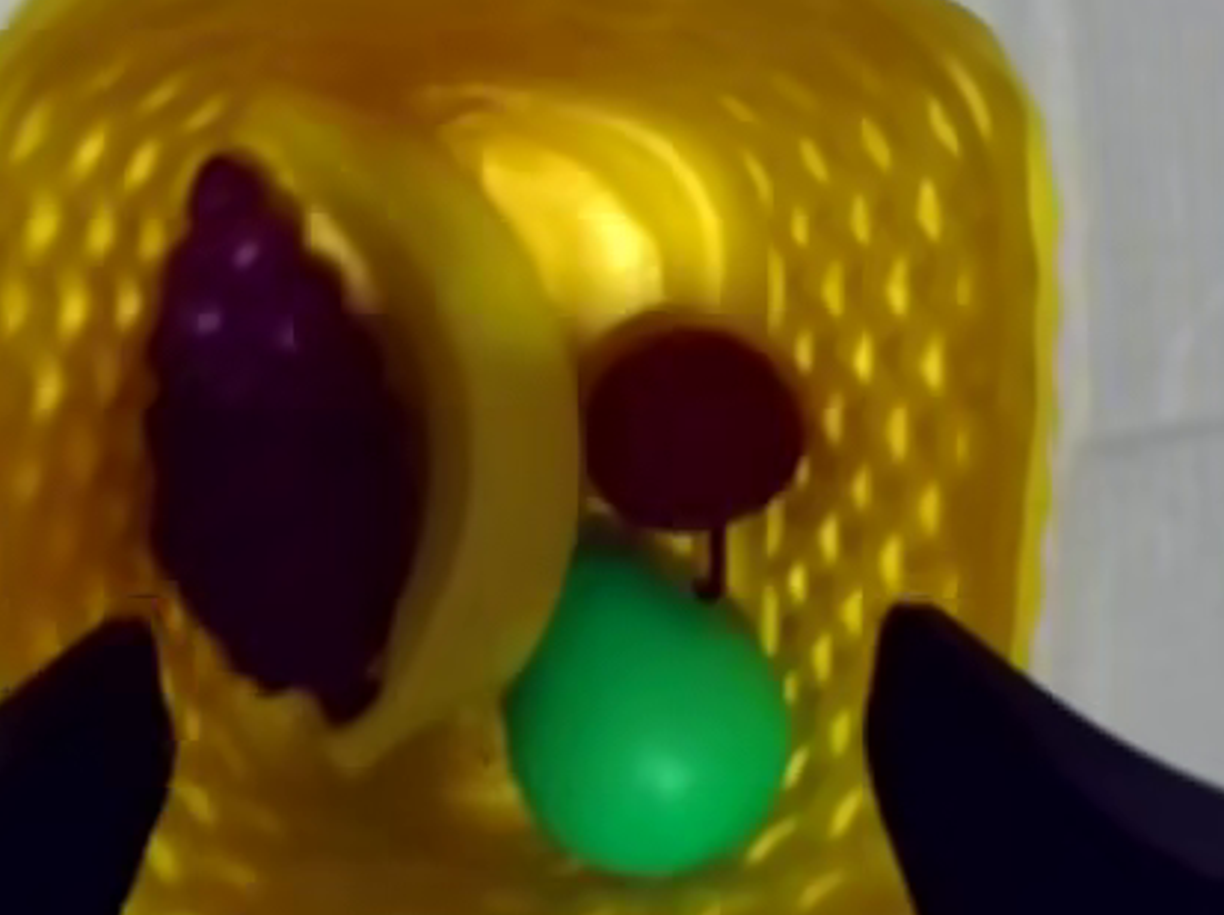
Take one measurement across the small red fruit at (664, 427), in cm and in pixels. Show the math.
Real size ≈ 4.6 cm
Opposite edges: (591, 379), (772, 498)
Size in the image = √((772 - 591)² + (498 - 379)²) = 217 px
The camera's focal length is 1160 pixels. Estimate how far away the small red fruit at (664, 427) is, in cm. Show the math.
Distance = focal length × real size / size in the image = 1160 × 4.6 / 217 = 24.6 cm
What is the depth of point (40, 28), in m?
0.145
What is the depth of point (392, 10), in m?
0.201
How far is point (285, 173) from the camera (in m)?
0.225
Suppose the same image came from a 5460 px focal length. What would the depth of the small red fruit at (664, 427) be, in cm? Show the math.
Distance = focal length × real size / size in the image = 5460 × 4.6 / 217 = 115.7 cm
